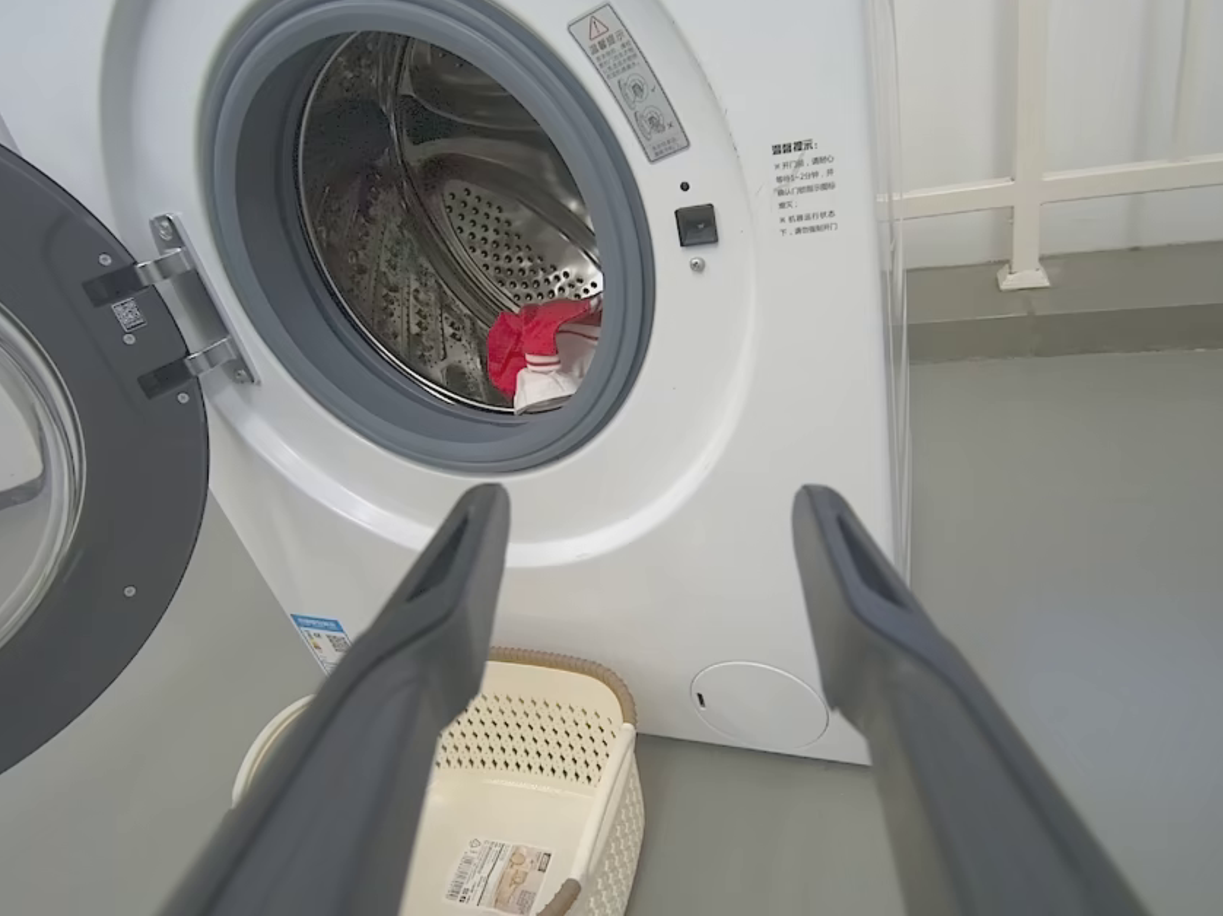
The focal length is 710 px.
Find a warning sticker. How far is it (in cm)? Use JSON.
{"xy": [600, 31], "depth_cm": 35.2}
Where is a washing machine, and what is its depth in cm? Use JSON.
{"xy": [425, 104], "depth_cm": 70.5}
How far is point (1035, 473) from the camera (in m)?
0.823
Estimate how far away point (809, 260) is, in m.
0.357
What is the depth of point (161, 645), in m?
0.898
